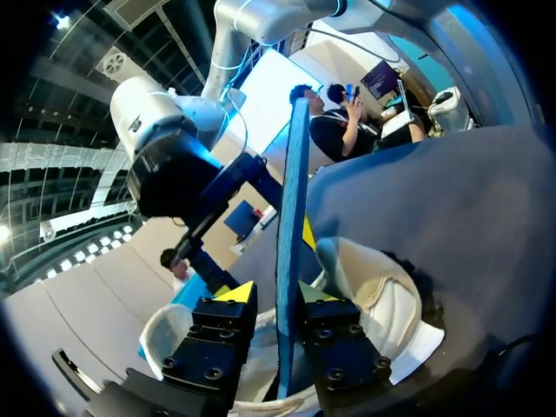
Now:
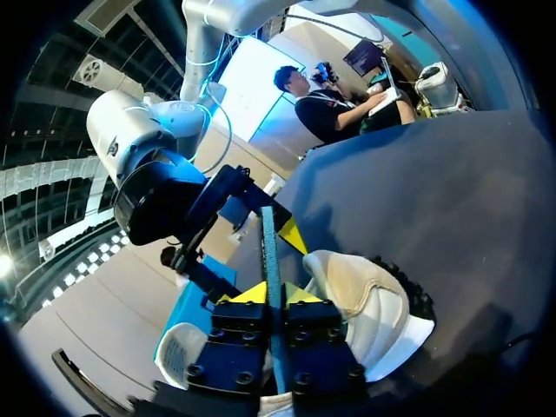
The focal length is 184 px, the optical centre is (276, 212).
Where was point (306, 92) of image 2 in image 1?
[320, 111]
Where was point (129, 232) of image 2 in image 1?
[139, 200]
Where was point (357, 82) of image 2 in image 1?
[372, 105]
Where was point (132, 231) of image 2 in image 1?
[142, 198]
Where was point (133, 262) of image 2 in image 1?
[132, 260]
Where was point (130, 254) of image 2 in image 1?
[131, 252]
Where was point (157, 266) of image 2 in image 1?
[156, 266]
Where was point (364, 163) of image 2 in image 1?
[374, 178]
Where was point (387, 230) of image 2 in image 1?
[395, 239]
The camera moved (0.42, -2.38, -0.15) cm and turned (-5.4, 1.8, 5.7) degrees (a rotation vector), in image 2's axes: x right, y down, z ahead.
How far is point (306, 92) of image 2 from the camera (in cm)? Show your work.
Same point in image 1: (320, 111)
Lens distortion: too large to triangulate
Depth: about 107.0 cm
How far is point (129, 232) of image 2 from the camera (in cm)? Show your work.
Same point in image 1: (139, 200)
Lens distortion: too large to triangulate
Depth: about 10.1 cm
